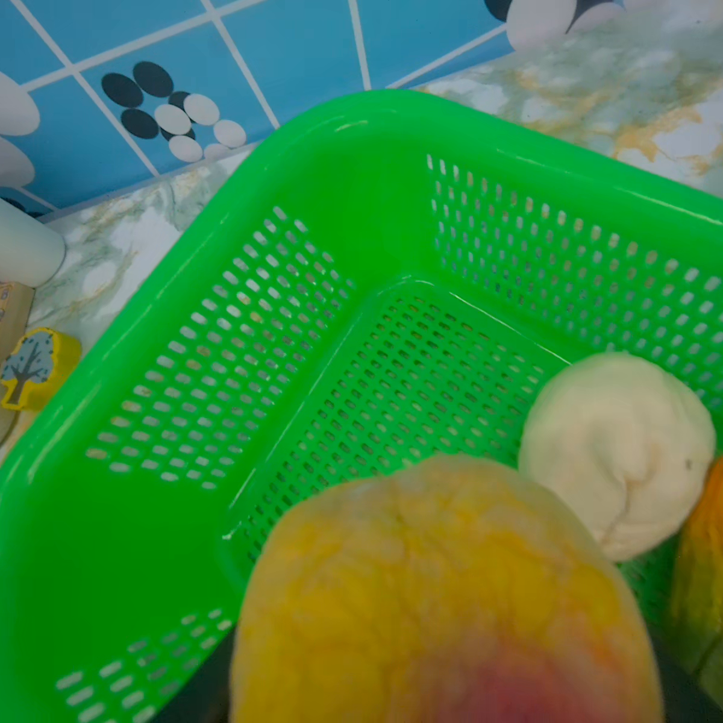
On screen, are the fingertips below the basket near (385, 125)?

yep

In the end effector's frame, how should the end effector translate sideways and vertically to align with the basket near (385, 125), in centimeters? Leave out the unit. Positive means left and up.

(+1.8, +9.3)

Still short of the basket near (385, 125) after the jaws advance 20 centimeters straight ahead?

nope

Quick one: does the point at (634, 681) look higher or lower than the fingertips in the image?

lower

